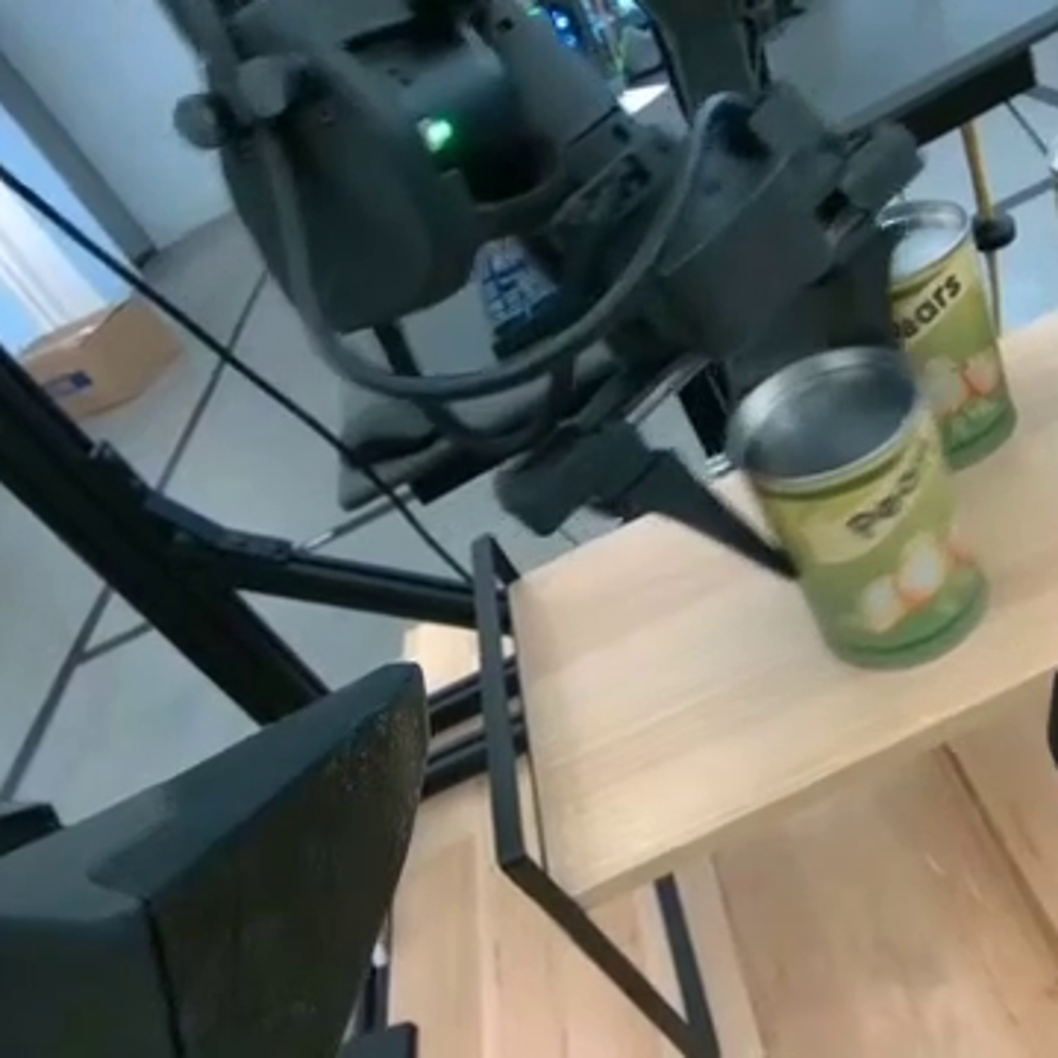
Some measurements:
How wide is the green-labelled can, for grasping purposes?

About 6 centimeters, judging by the image.

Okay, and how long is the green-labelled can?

12 centimeters, roughly.

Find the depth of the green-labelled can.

About 32 centimeters.

